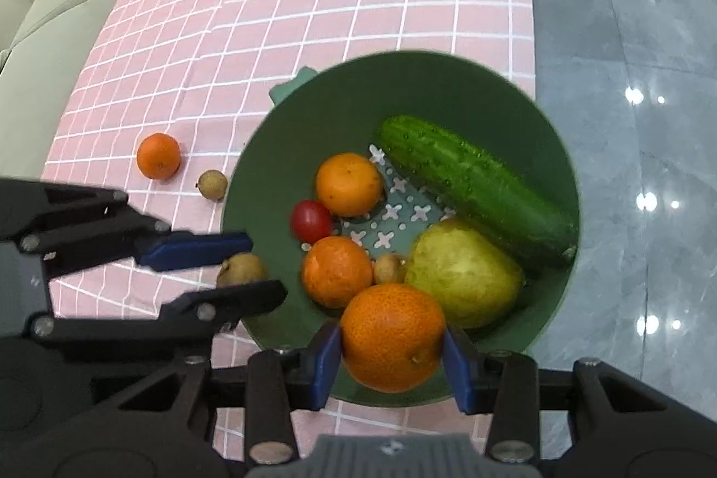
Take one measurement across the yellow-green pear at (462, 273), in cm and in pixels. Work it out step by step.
True span ≈ 6.3 cm
Opposite edges: (421, 234), (505, 314)
Span in pixels = sqrt((505 - 421)^2 + (314 - 234)^2) = 116 px
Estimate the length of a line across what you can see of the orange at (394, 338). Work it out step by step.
True span ≈ 3.9 cm
Opposite edges: (388, 282), (400, 392)
Span in pixels = sqrt((400 - 388)^2 + (392 - 282)^2) = 111 px
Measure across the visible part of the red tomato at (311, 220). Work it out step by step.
True span ≈ 2.8 cm
Opposite edges: (291, 230), (329, 212)
Span in pixels = sqrt((329 - 291)^2 + (230 - 212)^2) = 42 px
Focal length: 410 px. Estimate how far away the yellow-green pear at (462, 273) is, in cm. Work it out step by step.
Depth = focal length * true span / span in pixels = 410 * 6.3 / 116 = 22.3 cm
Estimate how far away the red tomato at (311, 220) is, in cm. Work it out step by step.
Depth = focal length * true span / span in pixels = 410 * 2.8 / 42 = 27.3 cm
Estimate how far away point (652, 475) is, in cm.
4.6
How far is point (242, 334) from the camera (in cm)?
28.7
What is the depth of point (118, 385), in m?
0.100
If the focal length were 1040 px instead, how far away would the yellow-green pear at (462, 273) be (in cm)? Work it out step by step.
Depth = focal length * true span / span in pixels = 1040 * 6.3 / 116 = 56.5 cm
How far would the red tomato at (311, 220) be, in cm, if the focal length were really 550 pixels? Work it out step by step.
Depth = focal length * true span / span in pixels = 550 * 2.8 / 42 = 36.7 cm
